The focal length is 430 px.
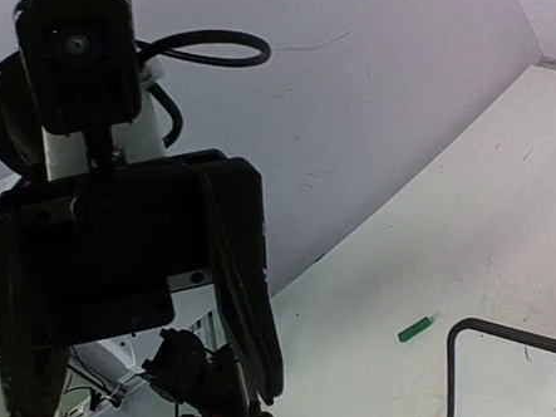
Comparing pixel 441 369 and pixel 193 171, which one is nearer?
pixel 193 171

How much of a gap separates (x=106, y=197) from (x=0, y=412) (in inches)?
61.17

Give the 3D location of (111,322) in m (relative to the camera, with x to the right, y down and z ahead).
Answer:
(-0.063, 0.043, 0.151)

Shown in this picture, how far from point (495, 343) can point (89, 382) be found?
0.755 meters

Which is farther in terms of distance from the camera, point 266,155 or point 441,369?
point 266,155

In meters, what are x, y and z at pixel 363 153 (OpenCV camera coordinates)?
(0.138, -0.087, 0.686)

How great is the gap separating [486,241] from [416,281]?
0.106 metres

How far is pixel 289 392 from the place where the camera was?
1.793 ft

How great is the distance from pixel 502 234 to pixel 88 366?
74.2 cm

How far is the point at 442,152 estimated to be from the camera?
696 millimetres

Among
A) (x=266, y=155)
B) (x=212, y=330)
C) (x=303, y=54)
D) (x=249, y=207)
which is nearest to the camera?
(x=249, y=207)

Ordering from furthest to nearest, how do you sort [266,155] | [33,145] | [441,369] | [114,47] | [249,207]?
[266,155] > [441,369] > [33,145] > [249,207] > [114,47]

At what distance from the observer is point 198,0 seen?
1.787 ft

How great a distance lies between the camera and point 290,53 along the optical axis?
23.67 inches

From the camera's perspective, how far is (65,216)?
14.1 cm

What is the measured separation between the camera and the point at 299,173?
676mm

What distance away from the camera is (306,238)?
2.368 ft

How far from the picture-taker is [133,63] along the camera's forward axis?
0.120 meters

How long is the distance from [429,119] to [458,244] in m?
0.245

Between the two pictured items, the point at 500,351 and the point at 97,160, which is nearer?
the point at 97,160

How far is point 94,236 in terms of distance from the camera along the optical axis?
145mm

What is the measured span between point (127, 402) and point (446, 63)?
2.769 ft

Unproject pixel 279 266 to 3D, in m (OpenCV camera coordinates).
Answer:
(0.003, 0.099, 0.733)
